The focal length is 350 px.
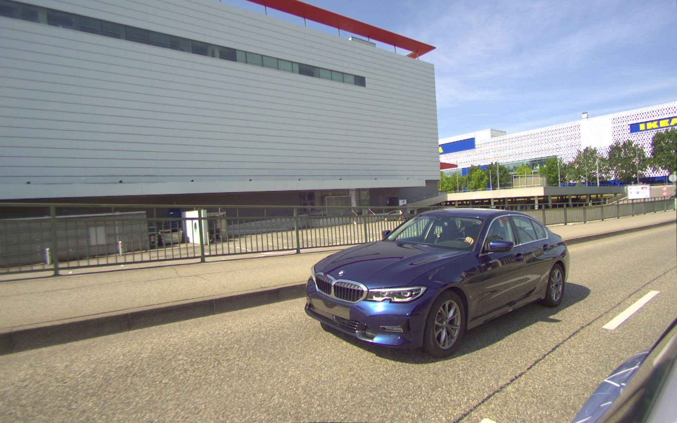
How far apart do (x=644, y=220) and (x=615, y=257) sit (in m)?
14.7

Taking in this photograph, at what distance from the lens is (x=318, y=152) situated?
50.3 m

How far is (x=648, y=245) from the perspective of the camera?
11970mm

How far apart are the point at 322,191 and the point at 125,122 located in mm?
25680

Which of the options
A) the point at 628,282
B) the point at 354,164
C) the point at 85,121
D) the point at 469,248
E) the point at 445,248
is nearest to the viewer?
the point at 469,248

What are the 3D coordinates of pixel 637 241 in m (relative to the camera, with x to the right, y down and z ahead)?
(11.42, 1.23, 13.18)

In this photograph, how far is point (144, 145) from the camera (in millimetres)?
37403

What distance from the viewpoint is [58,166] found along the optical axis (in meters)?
33.1

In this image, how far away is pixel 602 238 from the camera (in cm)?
1425

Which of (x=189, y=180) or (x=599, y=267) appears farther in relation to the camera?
(x=189, y=180)

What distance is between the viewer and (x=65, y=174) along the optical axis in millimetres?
33375

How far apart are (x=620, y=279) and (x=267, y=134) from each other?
42585 millimetres

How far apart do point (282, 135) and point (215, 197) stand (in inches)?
474

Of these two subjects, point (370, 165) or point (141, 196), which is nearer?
point (141, 196)

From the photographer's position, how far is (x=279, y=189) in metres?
41.0

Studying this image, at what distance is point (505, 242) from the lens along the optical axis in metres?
4.10

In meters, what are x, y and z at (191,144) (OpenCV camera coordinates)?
(-16.33, -6.97, 40.19)

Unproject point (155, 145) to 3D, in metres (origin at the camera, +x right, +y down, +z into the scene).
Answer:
(-19.38, -6.52, 38.01)

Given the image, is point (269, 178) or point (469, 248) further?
point (269, 178)

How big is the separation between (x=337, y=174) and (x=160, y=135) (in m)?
24.0

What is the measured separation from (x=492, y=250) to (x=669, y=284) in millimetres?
5063

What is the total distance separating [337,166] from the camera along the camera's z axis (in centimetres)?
5216

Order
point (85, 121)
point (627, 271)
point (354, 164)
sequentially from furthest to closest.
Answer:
point (354, 164)
point (85, 121)
point (627, 271)
